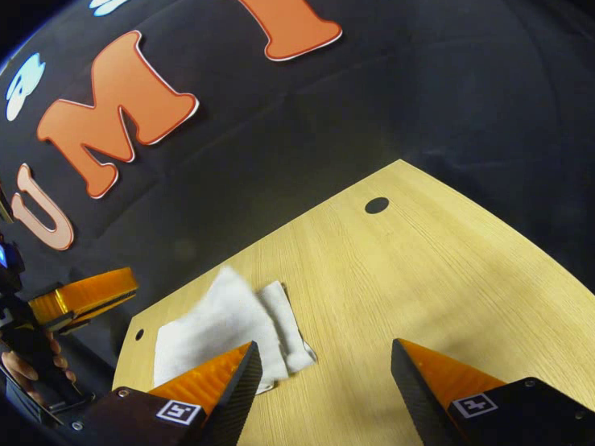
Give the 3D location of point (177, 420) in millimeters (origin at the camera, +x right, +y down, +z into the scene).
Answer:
(-41, 69, 55)

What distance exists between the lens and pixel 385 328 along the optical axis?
0.305 m

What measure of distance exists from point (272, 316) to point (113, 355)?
985 millimetres

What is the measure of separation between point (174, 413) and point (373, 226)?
0.467m

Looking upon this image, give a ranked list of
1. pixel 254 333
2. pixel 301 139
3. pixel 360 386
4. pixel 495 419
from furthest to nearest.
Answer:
pixel 301 139
pixel 254 333
pixel 360 386
pixel 495 419

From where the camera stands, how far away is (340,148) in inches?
22.92

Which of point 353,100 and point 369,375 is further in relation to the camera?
point 353,100

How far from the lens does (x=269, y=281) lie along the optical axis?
527 mm

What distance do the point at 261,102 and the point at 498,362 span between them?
24.14 inches

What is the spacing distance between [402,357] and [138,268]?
79.2cm

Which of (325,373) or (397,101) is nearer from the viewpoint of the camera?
(325,373)

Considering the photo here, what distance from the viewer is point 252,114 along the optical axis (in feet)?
1.654

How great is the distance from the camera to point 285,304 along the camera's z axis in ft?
1.429

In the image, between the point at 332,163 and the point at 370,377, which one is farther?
the point at 332,163

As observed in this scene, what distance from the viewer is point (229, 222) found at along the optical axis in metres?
0.655

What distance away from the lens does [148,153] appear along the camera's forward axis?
502mm

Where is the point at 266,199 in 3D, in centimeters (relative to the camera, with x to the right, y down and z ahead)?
(-7.5, -6.7, 63.4)

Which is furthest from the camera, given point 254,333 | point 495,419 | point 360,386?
point 254,333

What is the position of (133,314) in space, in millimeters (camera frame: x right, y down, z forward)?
(-634, 367, 808)

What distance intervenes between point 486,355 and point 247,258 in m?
0.574

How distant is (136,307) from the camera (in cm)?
78.8

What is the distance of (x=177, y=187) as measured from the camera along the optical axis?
57.0cm

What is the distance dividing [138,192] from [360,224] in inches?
20.38
